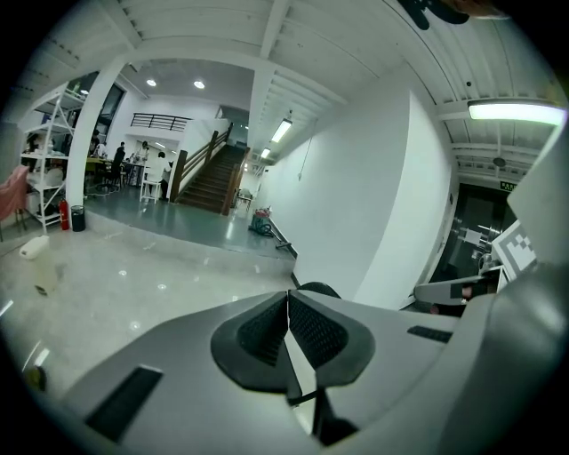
Please identify which of the spot at pixel x=386, y=186 and the spot at pixel x=342, y=115 is nearest the camera.
=> spot at pixel x=386, y=186
How far from the camera would you say the spot at pixel x=406, y=241 is in metres? Just the number.
=> 0.95
The spot at pixel x=207, y=232 further away than the chair at pixel x=317, y=287? True or false?
=> true
